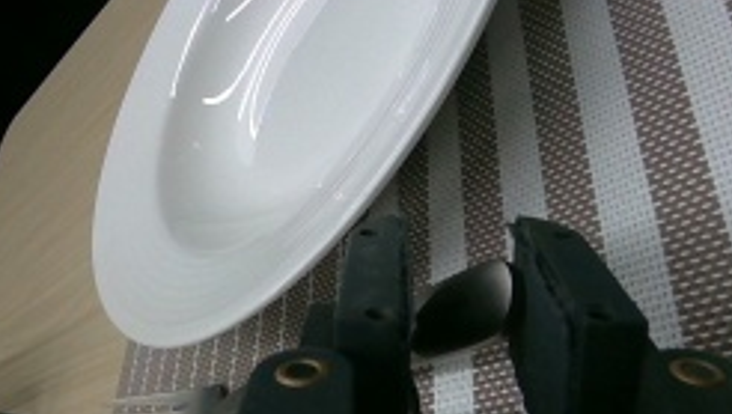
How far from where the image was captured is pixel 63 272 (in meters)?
0.392

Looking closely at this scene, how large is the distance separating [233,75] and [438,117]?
4.79 inches

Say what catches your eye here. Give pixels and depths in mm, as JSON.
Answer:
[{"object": "plate", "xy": [296, 61], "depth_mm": 249}]

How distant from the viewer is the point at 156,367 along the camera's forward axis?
25.2cm

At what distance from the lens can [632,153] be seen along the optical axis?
0.416ft

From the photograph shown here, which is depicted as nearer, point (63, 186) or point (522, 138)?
point (522, 138)

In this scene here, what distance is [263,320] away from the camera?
20.6 cm

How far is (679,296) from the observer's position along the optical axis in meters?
0.109

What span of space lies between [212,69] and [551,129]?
6.67 inches

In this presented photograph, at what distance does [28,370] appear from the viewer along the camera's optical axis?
1.224 ft

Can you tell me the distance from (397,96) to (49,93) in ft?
2.018

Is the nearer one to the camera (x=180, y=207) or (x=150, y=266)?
(x=150, y=266)

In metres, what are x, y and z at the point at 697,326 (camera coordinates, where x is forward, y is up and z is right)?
(0.104, -0.020, 0.056)

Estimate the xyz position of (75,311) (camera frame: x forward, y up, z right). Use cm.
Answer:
(35.1, -5.6, -15.3)

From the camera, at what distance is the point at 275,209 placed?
0.214 m

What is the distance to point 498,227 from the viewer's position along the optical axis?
0.147 meters

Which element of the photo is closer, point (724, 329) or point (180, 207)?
point (724, 329)

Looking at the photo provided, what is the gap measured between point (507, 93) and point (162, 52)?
17.6 cm
